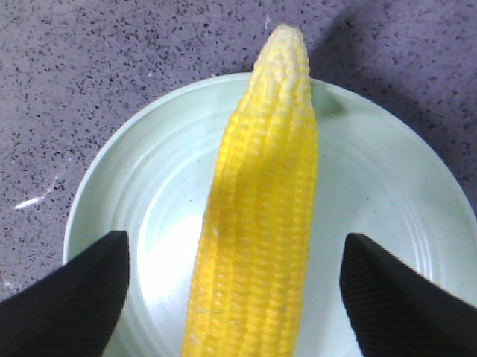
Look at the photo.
Query: How close are the fingertips to the corn @ (252, 252), distance-wise (centimeters)?
Result: 1.6 cm
